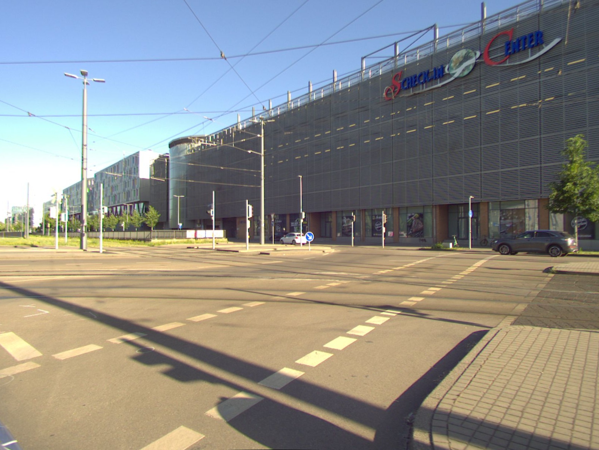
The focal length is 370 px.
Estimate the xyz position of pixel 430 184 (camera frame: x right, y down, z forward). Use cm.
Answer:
(1542, -468, 4528)

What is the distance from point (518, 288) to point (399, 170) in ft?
129

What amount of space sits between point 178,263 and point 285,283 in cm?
848

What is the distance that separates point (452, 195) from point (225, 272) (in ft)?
119

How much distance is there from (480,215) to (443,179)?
18.2 ft

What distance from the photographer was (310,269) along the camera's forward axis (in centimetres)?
1490

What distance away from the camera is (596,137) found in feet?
111

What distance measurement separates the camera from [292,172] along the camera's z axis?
63.4 m

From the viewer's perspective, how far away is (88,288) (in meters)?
9.38

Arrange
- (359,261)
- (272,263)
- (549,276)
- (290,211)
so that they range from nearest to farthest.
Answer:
(549,276) < (272,263) < (359,261) < (290,211)

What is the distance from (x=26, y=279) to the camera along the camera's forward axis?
440 inches

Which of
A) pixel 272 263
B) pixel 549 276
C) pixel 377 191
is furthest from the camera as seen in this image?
pixel 377 191

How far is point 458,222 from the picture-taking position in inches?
1774

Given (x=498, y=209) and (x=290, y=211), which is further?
(x=290, y=211)

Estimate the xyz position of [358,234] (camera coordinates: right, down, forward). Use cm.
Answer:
(815, 126, 5249)

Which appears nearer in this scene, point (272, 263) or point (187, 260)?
point (272, 263)

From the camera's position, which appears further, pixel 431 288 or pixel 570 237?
pixel 570 237

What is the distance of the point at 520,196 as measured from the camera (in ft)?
125

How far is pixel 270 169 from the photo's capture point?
221 feet

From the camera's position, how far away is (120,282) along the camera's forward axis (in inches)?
411

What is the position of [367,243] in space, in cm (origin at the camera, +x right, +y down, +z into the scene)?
(825, 224, 4659)

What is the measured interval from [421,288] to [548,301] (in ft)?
8.66

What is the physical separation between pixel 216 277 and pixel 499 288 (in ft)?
26.6
